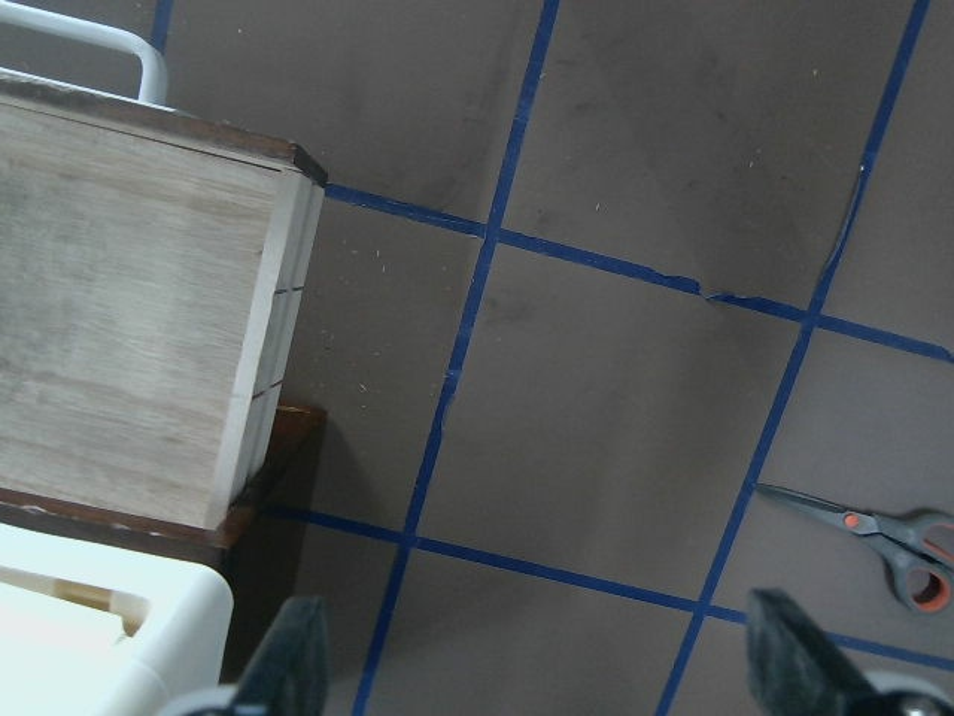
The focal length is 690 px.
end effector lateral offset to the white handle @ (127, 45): 17.5 centimeters to the left
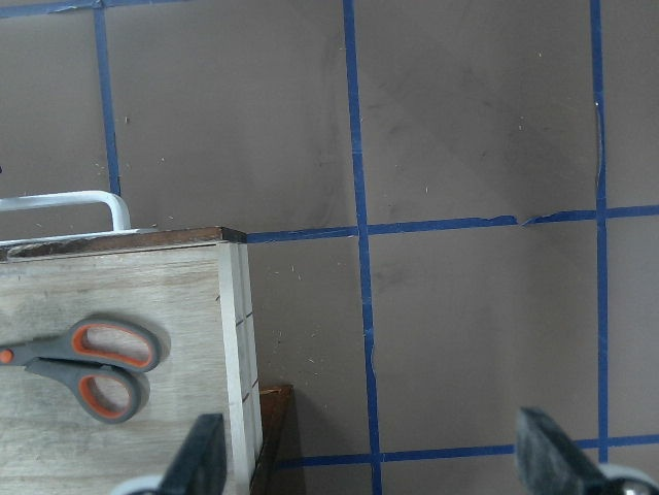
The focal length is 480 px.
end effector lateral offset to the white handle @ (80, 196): 18.9 centimeters to the left
